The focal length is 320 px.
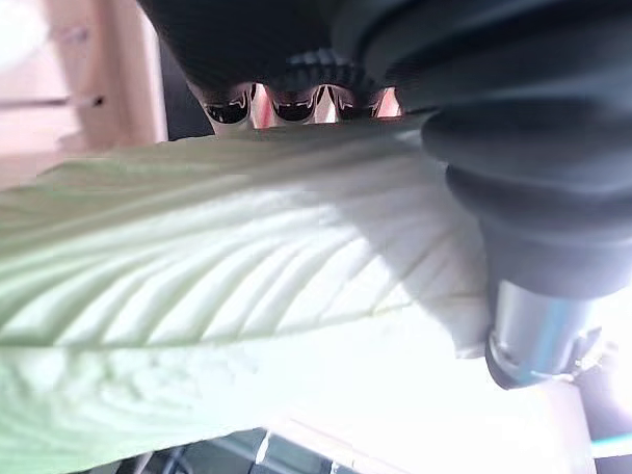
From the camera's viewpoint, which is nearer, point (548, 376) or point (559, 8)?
point (559, 8)

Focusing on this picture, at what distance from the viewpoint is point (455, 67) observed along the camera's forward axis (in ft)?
0.184

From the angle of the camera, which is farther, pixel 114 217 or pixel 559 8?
pixel 114 217

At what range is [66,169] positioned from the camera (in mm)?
97

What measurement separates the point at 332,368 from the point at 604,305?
6.4 cm

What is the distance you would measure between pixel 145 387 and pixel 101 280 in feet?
0.098

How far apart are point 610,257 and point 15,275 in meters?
0.129

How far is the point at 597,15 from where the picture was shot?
4.4cm

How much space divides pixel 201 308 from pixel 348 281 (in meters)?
0.039

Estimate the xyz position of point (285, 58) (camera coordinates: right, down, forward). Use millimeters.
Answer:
(-8, -46, 89)

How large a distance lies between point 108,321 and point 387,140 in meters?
0.086

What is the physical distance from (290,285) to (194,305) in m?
0.025

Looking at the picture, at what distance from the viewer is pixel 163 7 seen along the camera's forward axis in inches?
3.03

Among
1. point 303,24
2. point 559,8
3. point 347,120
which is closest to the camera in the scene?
point 559,8

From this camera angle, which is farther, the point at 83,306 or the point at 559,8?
the point at 83,306

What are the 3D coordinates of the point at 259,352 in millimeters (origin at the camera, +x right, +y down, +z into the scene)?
(-15, 31, 84)

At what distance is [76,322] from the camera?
0.082 m

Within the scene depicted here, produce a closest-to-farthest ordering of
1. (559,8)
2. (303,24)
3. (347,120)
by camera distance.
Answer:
(559,8) → (303,24) → (347,120)

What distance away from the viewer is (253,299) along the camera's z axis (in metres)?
0.085

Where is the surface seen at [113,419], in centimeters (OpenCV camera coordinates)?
(-5.4, 4.9, 8.6)

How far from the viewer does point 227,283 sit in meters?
0.084

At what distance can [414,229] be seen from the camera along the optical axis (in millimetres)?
88

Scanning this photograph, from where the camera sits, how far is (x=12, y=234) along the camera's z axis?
0.269ft
